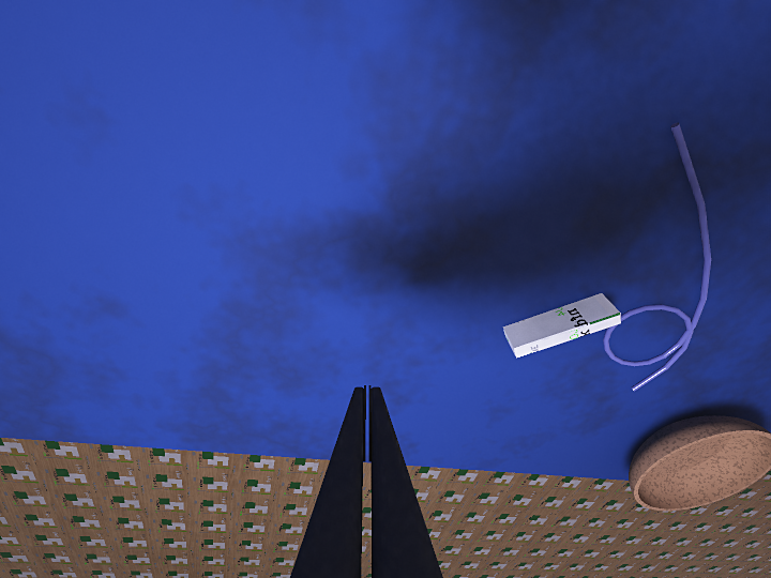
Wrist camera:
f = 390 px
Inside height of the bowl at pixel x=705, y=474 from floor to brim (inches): 0.9 inches
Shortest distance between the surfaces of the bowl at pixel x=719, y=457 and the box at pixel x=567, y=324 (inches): 5.1 inches
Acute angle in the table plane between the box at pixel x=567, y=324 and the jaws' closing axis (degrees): 23 deg
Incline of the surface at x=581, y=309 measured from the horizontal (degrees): 90 deg
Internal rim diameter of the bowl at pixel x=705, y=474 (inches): 3.9 inches
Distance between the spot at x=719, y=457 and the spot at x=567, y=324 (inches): 9.2 inches
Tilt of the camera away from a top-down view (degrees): 34 deg
